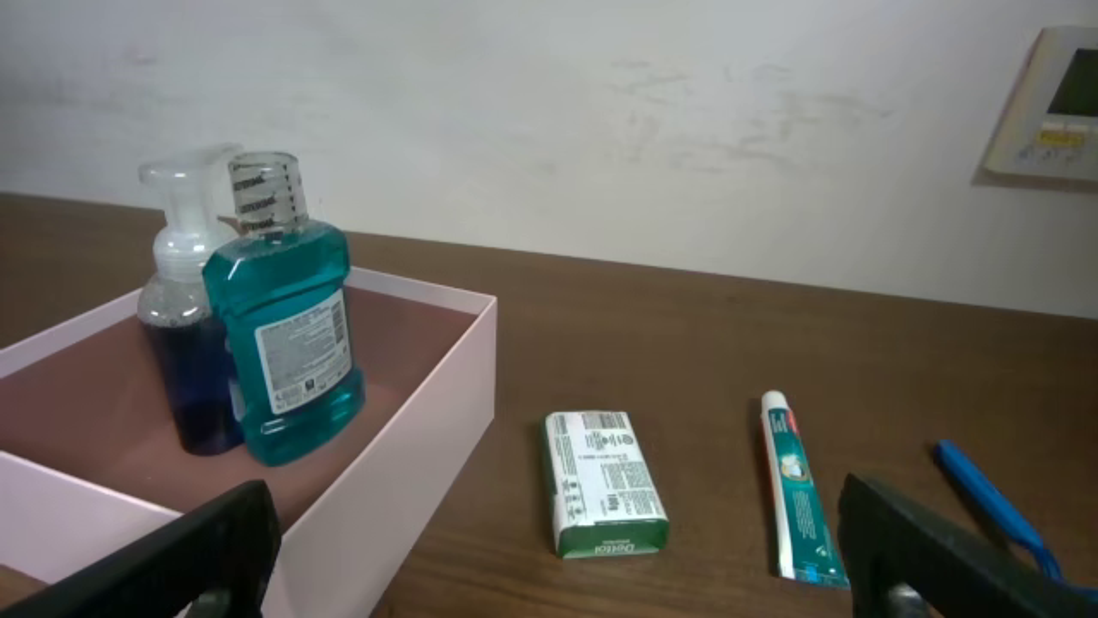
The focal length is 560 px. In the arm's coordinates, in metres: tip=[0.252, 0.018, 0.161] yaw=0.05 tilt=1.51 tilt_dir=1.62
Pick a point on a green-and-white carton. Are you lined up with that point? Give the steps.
Green-and-white carton: at (608, 508)
Where the gripper would land if lowered straight down: below the image
Gap right in the image ≈ 0.041 m
Gap up in the image ≈ 0.132 m
Image right, in the arm's axes = (cos(yaw), sin(yaw)) = (cos(0.05), sin(0.05)) = (0.999, 0.050)
Image up, in the arm's axes = (-sin(yaw), cos(yaw)) = (-0.050, 0.999)
Move = gap right × image right + gap up × image up = 0.041 × (0.999, 0.050) + 0.132 × (-0.050, 0.999) = (0.034, 0.134) m
New position = tip + move = (0.252, 0.018) + (0.034, 0.134) = (0.286, 0.152) m
Length of the move = √(0.034² + 0.134²) = 0.138 m
Lined up (within 0.02 m)? 0.138 ≥ 0.02, so no
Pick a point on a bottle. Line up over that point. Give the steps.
Bottle: at (277, 273)
Where the gripper would land if lowered straight down: below the image
Gap right in the image ≈ -0.133 m
Gap up in the image ≈ 0.186 m
Image right, in the arm's axes = (cos(yaw), sin(yaw)) = (cos(0.05), sin(0.05)) = (0.999, 0.050)
Image up, in the arm's axes = (-sin(yaw), cos(yaw)) = (-0.050, 0.999)
Move = gap right × image right + gap up × image up = -0.133 × (0.999, 0.050) + 0.186 × (-0.050, 0.999) = (-0.142, 0.179) m
New position = tip + move = (0.252, 0.018) + (-0.142, 0.179) = (0.110, 0.197) m
Length of the move = √((-0.142)² + 0.179²) = 0.228 m
Lined up before moving (within 0.02 m)? 0.228 ≥ 0.02, so no
